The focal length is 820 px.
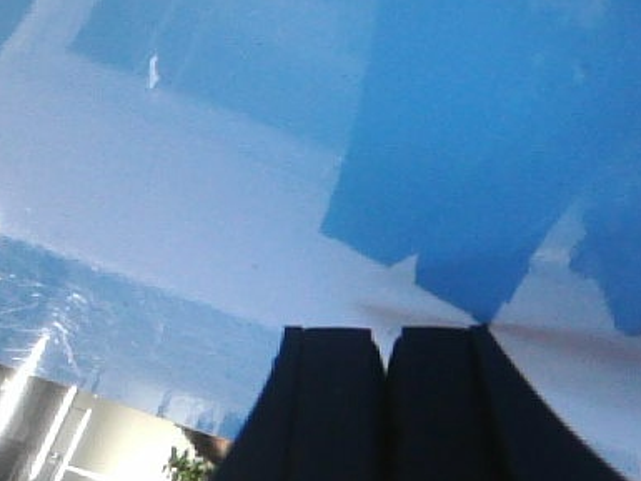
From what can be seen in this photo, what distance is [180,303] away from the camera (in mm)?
180

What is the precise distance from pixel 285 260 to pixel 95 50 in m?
0.050

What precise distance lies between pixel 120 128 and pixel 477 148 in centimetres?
5.0

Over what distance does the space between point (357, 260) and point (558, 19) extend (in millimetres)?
63

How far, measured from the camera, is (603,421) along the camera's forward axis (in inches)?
6.27

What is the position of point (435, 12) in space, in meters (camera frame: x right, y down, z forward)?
(0.010, -0.021, 0.073)

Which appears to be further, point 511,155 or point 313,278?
point 313,278

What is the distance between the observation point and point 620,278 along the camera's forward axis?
4.16 inches

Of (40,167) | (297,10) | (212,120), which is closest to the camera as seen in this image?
(297,10)

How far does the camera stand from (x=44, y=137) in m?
0.122

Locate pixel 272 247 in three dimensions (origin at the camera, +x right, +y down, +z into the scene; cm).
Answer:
(-0.8, 0.1, 13.1)

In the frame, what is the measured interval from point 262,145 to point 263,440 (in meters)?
0.036

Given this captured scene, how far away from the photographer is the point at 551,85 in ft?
0.254

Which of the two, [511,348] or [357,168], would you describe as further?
[511,348]

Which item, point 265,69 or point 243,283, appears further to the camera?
point 243,283

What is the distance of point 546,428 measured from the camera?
8.7cm

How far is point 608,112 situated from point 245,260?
7.5cm

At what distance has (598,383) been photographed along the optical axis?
14.1cm

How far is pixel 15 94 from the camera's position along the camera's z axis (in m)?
0.113

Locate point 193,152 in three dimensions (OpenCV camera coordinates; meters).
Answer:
(-0.017, -0.012, 0.110)

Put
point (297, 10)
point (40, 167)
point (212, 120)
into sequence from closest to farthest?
1. point (297, 10)
2. point (212, 120)
3. point (40, 167)

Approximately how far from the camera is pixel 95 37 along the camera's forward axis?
93 millimetres
